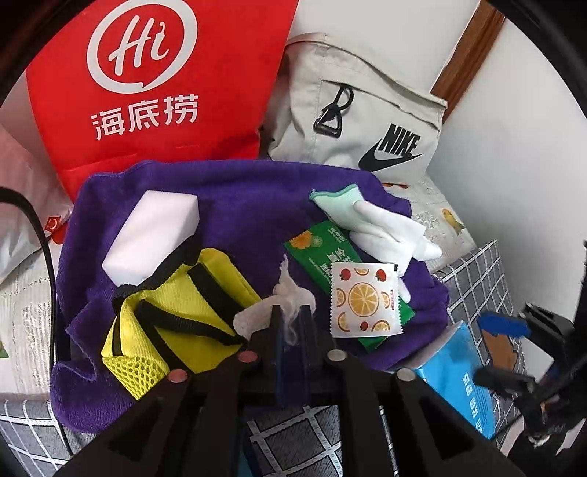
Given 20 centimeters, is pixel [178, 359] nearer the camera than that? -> yes
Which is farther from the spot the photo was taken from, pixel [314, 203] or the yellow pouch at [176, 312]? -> pixel [314, 203]
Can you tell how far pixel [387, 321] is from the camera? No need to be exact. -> around 17 centimeters
